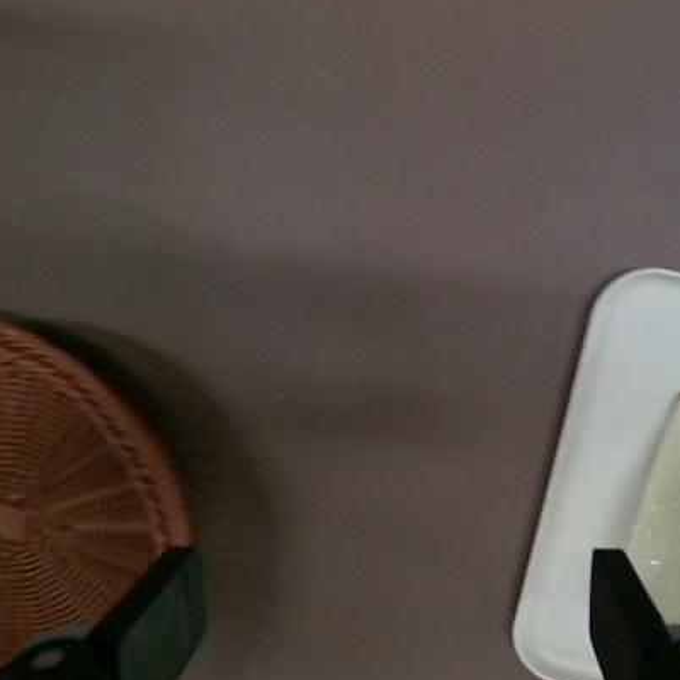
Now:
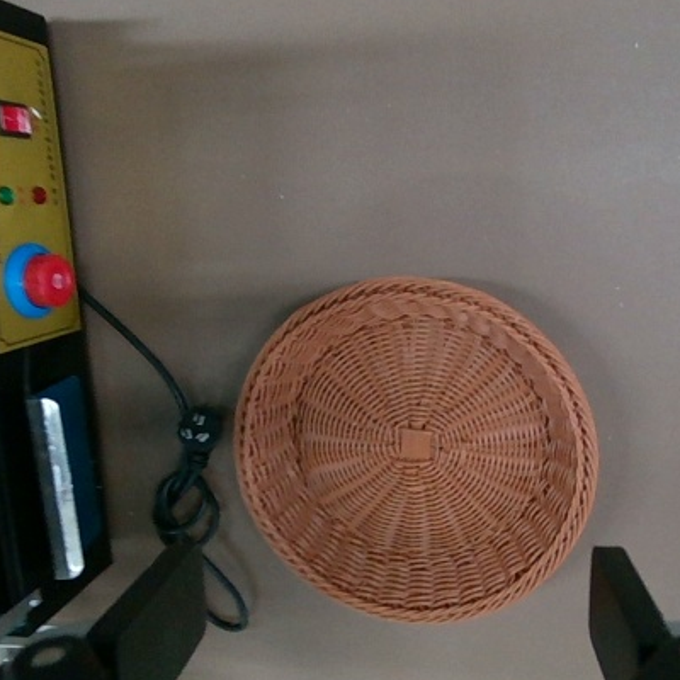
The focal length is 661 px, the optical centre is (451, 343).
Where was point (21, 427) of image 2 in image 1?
out of view
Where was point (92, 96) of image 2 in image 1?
out of view
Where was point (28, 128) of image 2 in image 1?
out of view
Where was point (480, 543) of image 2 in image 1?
hidden
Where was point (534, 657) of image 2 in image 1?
out of view
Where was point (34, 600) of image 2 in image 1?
out of view
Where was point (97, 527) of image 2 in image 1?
out of view
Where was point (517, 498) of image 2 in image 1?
hidden
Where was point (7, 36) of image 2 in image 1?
out of view
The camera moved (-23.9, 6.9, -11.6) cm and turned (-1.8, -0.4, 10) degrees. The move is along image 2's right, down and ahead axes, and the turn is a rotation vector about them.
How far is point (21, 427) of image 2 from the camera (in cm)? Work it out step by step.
In image 1: out of view, so can't triangulate
Estimated depth ≈ 49.7 cm
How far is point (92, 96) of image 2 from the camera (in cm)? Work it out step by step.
In image 1: out of view, so can't triangulate
Estimated depth ≈ 54.3 cm
